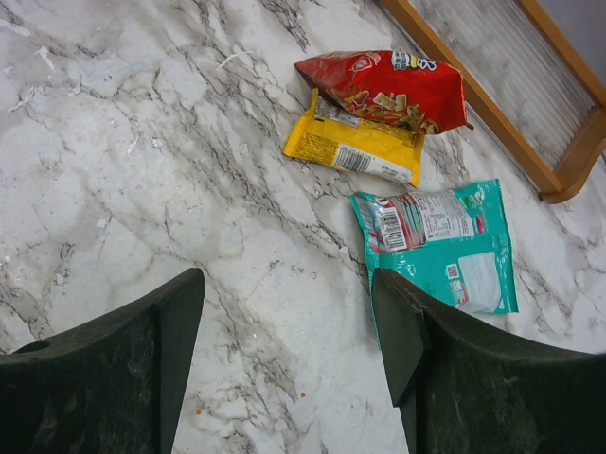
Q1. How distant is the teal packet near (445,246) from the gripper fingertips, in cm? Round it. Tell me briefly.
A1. It's 22 cm.

